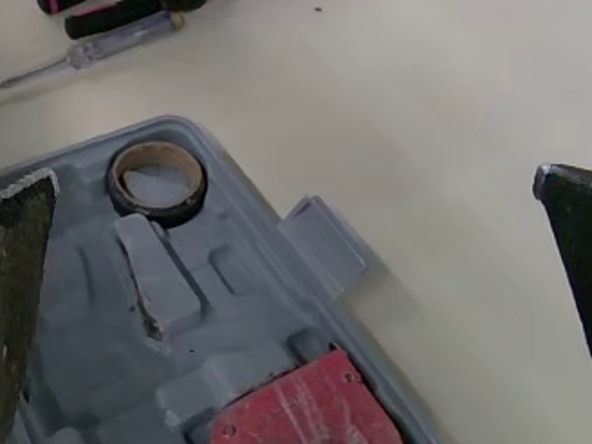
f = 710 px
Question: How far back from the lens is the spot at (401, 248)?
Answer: 31.8 centimetres

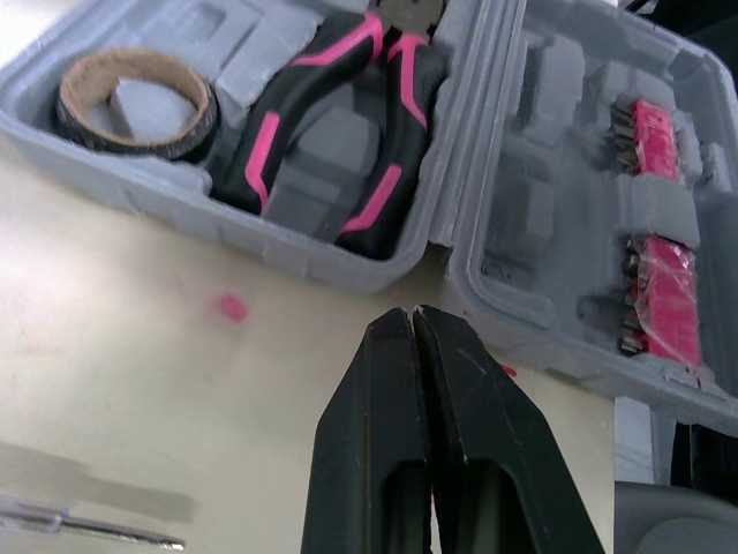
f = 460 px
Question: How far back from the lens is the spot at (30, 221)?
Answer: 12.3 centimetres

